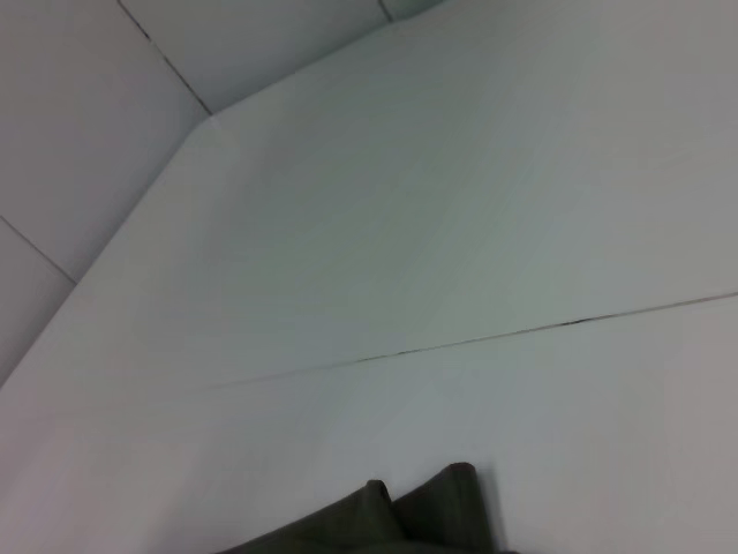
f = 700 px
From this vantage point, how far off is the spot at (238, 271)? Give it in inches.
approx. 26.4in
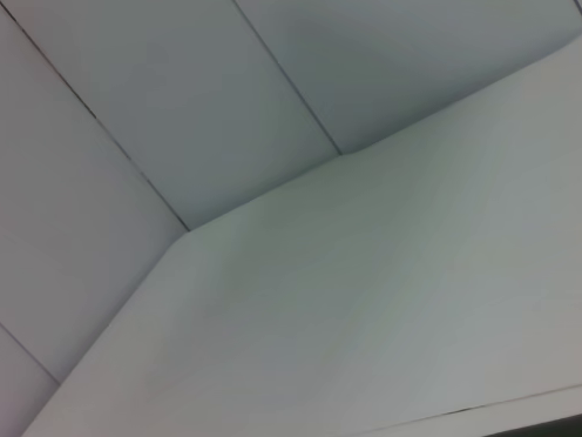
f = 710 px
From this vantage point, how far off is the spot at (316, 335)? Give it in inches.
approx. 26.8in
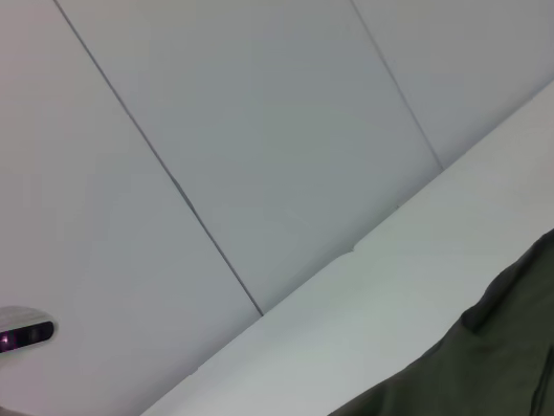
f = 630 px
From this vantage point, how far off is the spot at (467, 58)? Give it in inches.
approx. 41.9in
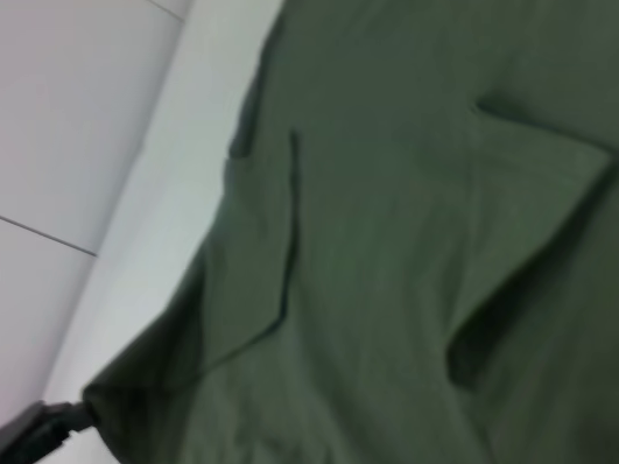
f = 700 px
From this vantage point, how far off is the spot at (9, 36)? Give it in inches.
approx. 38.3in
